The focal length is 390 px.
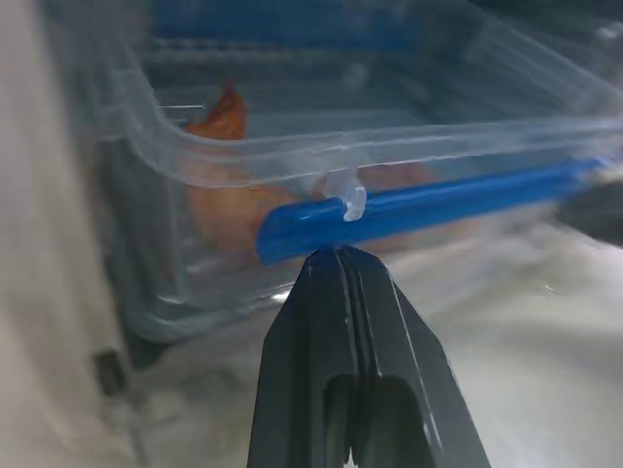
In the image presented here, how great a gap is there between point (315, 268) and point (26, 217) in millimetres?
56

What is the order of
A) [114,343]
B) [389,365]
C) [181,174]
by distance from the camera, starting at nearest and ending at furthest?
[389,365] → [181,174] → [114,343]

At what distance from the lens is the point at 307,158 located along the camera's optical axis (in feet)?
0.294

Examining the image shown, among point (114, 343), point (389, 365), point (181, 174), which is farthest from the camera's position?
point (114, 343)

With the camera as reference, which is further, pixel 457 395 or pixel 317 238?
pixel 317 238

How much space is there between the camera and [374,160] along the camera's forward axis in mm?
98

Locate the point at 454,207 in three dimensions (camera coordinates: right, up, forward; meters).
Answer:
(0.043, 0.009, 0.117)

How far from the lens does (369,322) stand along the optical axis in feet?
0.213

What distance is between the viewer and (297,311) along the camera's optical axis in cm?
7.1

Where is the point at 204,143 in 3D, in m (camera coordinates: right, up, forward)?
(-0.021, 0.018, 0.077)

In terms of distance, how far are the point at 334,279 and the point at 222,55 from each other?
243 millimetres

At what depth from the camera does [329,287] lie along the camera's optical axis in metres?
0.072

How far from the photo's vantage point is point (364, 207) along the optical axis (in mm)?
97

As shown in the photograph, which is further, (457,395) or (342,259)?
(342,259)

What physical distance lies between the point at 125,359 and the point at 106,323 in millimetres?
19

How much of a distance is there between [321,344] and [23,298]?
65 millimetres

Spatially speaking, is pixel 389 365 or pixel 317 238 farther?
pixel 317 238

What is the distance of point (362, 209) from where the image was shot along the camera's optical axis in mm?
97

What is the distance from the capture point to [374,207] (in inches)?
3.90

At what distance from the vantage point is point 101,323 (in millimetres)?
97

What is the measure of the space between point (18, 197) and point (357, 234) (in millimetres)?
73

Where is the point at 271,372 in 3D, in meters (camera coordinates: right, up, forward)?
(-0.007, -0.022, 0.062)

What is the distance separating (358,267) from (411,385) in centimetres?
2.6
